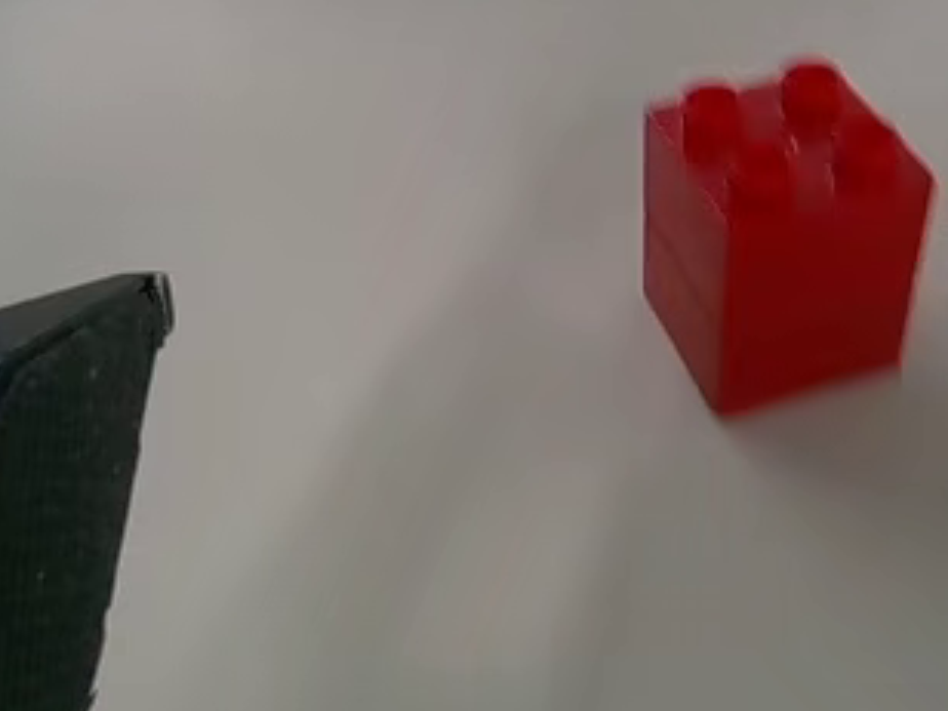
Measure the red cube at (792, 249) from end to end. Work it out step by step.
True size ≈ 4.5 cm
Opposite edges: (745, 88), (831, 380)
Apparent size = sqrt((831 - 745)^2 + (380 - 88)^2) = 304 px
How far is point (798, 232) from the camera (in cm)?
16.0
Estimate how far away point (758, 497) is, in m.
0.168
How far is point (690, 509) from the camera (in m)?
0.168
